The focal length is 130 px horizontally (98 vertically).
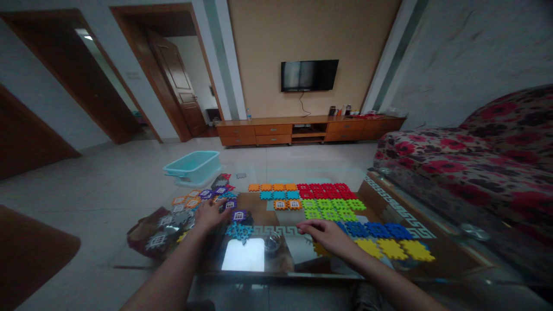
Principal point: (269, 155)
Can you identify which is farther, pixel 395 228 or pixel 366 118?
pixel 366 118

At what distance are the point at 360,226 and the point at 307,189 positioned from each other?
232 millimetres

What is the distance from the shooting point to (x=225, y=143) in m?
2.141

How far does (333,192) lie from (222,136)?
1.880 metres

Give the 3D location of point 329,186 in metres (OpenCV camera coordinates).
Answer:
(0.275, 0.189, 0.610)

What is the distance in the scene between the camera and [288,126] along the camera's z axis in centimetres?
182.3

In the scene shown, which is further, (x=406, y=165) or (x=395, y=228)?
(x=406, y=165)

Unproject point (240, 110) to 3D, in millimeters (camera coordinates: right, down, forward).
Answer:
(-434, -883, 2023)

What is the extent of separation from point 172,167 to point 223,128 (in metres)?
1.465

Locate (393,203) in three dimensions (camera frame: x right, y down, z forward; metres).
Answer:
(0.479, 0.246, 0.515)

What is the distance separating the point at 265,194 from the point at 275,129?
1454 mm

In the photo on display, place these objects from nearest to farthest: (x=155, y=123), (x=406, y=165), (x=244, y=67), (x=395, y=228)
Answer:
(x=395, y=228), (x=406, y=165), (x=244, y=67), (x=155, y=123)

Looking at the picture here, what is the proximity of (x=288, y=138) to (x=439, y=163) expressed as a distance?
140.9 cm

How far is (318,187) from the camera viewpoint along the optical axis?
0.602m

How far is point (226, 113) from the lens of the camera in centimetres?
213.3

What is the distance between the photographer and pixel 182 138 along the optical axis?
103.48 inches

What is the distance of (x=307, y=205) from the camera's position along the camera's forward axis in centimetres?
51.1

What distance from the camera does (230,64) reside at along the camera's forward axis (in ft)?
5.347

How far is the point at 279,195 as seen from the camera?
56.8 cm

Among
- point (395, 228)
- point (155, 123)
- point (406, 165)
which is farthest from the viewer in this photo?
point (155, 123)

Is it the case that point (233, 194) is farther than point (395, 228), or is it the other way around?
point (233, 194)

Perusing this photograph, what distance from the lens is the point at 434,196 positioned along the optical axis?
81.3 centimetres

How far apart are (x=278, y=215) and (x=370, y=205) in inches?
23.55
